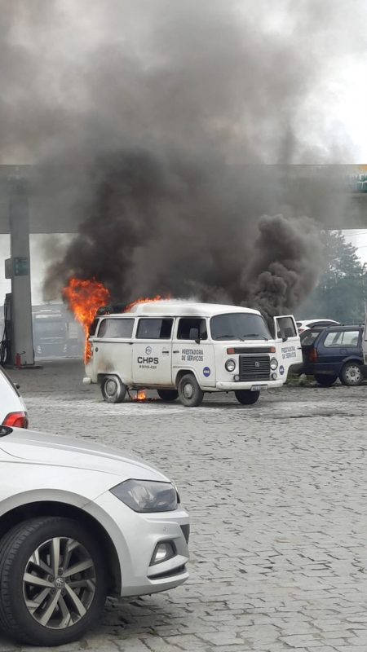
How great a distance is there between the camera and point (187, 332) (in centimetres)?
2117

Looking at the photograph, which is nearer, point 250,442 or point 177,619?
point 177,619

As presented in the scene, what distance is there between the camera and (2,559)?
476cm

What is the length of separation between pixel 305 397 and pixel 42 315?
166 feet

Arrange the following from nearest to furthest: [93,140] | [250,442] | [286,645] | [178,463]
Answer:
[286,645], [178,463], [250,442], [93,140]

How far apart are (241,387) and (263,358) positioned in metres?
0.92

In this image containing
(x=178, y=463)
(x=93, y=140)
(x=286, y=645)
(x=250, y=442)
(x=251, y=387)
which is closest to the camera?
(x=286, y=645)

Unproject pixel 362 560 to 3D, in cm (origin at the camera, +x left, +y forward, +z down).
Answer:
(-120, 678, 157)

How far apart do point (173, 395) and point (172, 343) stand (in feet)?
7.74

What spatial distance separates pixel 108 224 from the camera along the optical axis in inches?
1558

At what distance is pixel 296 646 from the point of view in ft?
15.9

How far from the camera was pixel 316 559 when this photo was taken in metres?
6.86

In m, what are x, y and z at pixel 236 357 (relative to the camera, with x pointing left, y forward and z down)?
(-1.08, 20.58, 0.64)

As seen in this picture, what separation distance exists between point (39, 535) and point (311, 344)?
2155cm

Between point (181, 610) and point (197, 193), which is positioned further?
point (197, 193)

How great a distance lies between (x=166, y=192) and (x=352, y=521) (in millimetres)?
33572

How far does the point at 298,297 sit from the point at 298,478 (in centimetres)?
2823

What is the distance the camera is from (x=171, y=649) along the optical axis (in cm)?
483

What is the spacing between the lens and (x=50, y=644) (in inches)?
190

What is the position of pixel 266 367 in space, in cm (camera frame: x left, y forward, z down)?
(-171, 2100, 87)

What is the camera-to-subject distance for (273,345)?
2128 centimetres

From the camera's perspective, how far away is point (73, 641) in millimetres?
4953

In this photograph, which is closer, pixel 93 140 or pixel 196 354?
pixel 196 354
